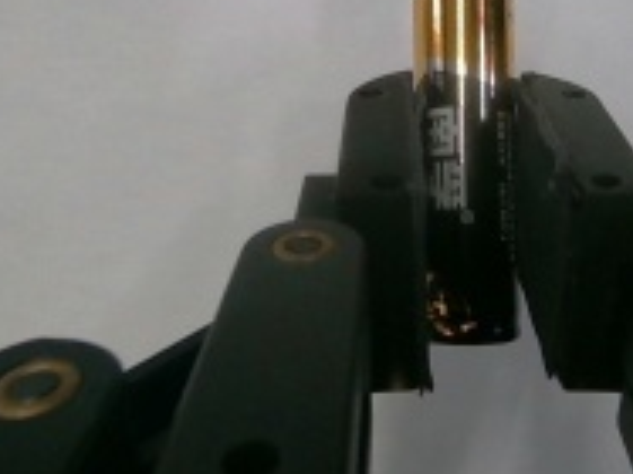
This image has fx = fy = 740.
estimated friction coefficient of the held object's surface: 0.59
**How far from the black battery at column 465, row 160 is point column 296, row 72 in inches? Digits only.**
1.8

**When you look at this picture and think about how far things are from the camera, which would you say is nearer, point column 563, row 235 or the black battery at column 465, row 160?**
point column 563, row 235

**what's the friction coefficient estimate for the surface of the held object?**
it's estimated at 0.59.

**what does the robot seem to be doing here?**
it seems to be gripping a battery to pick it up or place it.

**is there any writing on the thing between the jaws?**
yes, there is

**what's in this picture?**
a dark robotic gripper is holding a black and gold battery between its jaws against a plain pale grey background.

